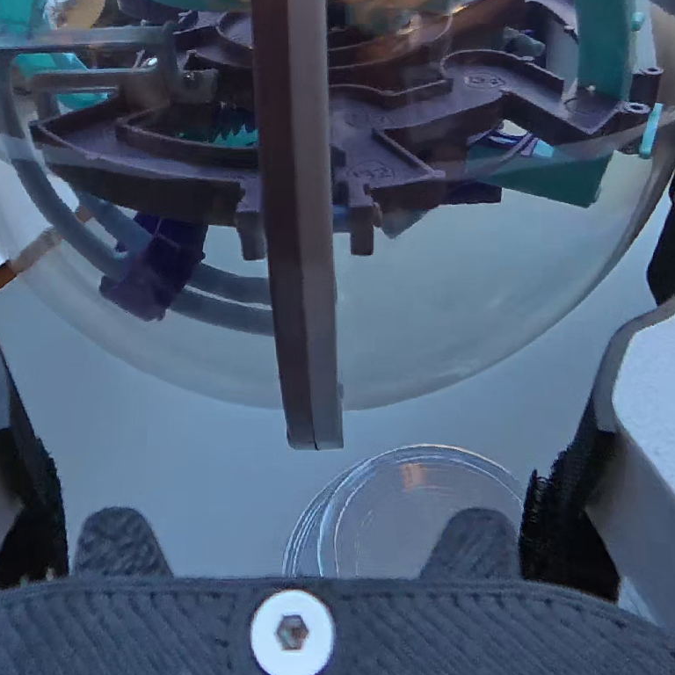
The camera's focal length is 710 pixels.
**Question:** Which one's nearer, point (149, 10) or point (120, 444)?
**Answer:** point (149, 10)

**Question:** Camera-to-point (196, 287) range? Give it in centimetres. Just the number.
**Answer:** 10.5

**Question:** distance point (637, 221) and point (196, 287)
Give it in centimetres. Just the number.
**Answer:** 7.0

